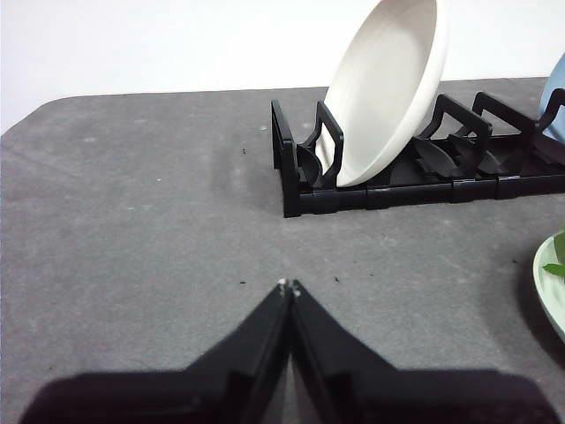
sensor-to-spot at pixel (540, 257) distance:
288 millimetres
sensor-to-spot at pixel (285, 233) distance:
362 millimetres
sensor-to-spot at pixel (170, 145) distance:
536 millimetres
sensor-to-spot at pixel (365, 350) distance:
86 millimetres
